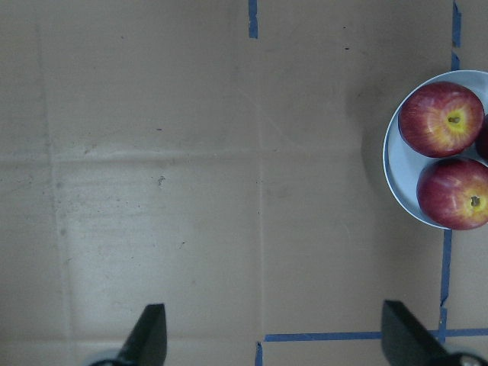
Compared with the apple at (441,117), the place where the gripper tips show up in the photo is lower.
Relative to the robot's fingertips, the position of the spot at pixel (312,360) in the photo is lower.
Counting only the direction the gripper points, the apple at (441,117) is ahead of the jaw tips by 201 mm.
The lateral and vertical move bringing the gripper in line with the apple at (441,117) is 180 mm to the right and 100 mm up.
